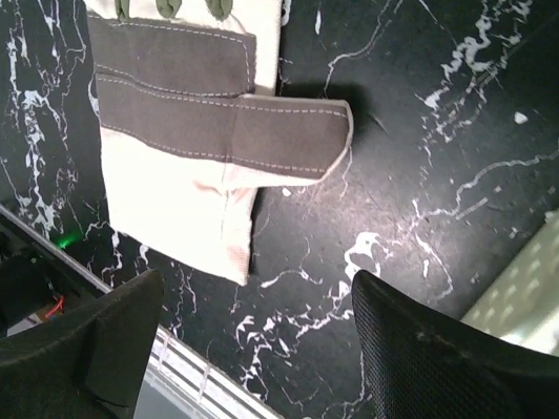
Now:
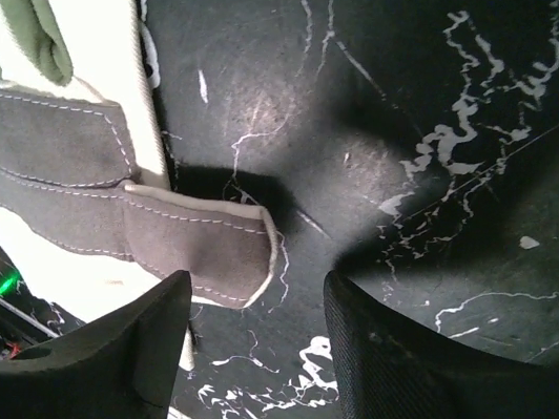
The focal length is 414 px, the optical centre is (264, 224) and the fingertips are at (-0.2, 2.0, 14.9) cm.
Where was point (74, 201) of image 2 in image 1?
[200, 108]
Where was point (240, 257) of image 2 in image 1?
[327, 133]
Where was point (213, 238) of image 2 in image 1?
[308, 124]
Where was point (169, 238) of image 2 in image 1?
[272, 129]
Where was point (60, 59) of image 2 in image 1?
[225, 2]
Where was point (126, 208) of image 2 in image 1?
[240, 113]
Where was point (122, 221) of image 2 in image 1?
[233, 125]
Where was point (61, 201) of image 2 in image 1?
[190, 108]
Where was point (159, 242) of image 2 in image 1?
[262, 134]
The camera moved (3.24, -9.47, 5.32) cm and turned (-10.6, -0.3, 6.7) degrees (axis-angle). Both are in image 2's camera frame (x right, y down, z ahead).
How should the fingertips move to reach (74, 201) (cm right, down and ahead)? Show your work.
Match in image 1: (200, 108)
Lens distortion: small
With the camera's turn undone = (200, 108) rotated by (10.6, 0.3, -6.7) degrees = (179, 29)
Disparity in y = 29 - 201 = -172 px
Pixels from centre = 29 - 224 = -195 px
Depth = (focal length * move down - pixels from centre * move ahead) / disparity = (414 * (-9.47) - (-195) * 5.32) / (-172) = (-3920.58 - (-1037.4)) / (-172) = -2883.18 / (-172) = 16.8 cm
Right of the camera = (x - centre x) * depth / focal length = (74 - 264) * 16.8 / 414 = -7.7 cm
Down from the camera = (y - centre y) * depth / focal length = (201 - 224) * 16.8 / 414 = -0.9 cm
From the fingertips = (right, down, depth) - fingertips = (-7.7, -0.9, 16.8) - (-0.2, 2.0, 14.9) = (-7.5, -2.9, 1.9) cm
Would the fingertips close on that exact spot? no
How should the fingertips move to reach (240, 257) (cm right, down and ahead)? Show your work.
Match in image 1: (327, 133)
Lens distortion: small
With the camera's turn undone = (327, 133) rotated by (10.6, 0.3, -6.7) degrees = (317, 41)
Disparity in y = 41 - 257 = -216 px
Pixels from centre = 41 - 224 = -183 px
Depth = (focal length * move down - pixels from centre * move ahead) / disparity = (414 * (-9.47) - (-183) * 5.32) / (-216) = (-3920.58 - (-973.56)) / (-216) = -2947.02 / (-216) = 13.6 cm
Right of the camera = (x - centre x) * depth / focal length = (240 - 264) * 13.6 / 414 = -0.8 cm
Down from the camera = (y - centre y) * depth / focal length = (257 - 224) * 13.6 / 414 = 1.1 cm
From the fingertips = (right, down, depth) - fingertips = (-0.8, 1.1, 13.6) - (-0.2, 2.0, 14.9) = (-0.6, -0.9, -1.3) cm
Would the fingertips close on that exact spot? maybe
